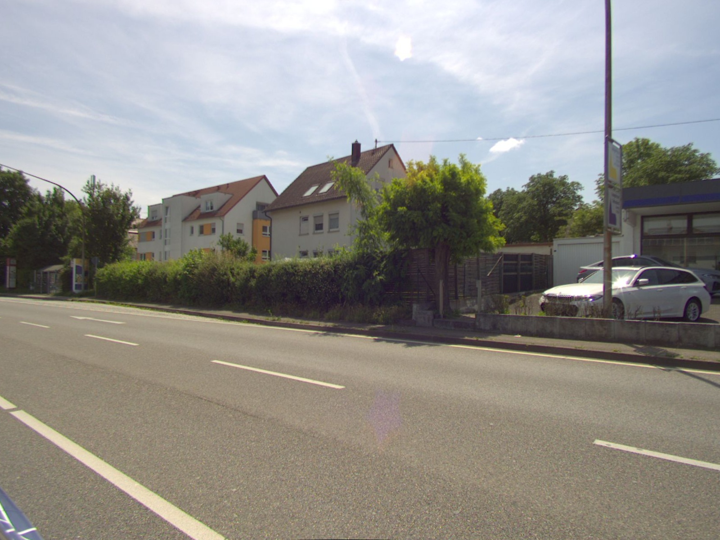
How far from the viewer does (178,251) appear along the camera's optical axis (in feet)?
178

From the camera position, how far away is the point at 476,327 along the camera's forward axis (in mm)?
10636

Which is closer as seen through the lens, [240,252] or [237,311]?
[237,311]

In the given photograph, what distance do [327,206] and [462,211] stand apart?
24.4 m

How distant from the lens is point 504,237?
476 inches

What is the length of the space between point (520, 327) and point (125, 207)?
37.9m

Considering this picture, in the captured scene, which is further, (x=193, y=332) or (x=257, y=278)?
(x=257, y=278)

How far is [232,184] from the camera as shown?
57.2 meters

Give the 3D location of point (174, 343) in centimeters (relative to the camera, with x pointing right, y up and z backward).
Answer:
(-432, -165, -1032)

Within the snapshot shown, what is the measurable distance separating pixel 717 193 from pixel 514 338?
1121cm

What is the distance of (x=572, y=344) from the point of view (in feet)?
27.9

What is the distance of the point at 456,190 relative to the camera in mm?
11667

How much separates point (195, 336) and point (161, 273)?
49.0 feet

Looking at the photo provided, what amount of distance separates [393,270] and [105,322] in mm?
10231

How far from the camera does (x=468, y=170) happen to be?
12.7 metres

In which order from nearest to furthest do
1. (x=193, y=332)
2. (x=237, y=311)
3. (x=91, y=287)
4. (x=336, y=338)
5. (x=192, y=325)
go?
1. (x=336, y=338)
2. (x=193, y=332)
3. (x=192, y=325)
4. (x=237, y=311)
5. (x=91, y=287)

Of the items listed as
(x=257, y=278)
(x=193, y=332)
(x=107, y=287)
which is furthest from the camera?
(x=107, y=287)

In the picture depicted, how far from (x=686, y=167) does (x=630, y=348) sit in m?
37.0

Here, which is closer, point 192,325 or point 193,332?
point 193,332

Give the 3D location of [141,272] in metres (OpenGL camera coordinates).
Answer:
(-13.39, -0.18, -27.04)

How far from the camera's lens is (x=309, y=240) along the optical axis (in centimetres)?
3678

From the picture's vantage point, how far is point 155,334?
38.9 ft

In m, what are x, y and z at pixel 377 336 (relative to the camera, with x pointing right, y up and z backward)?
(0.40, -1.53, -10.59)
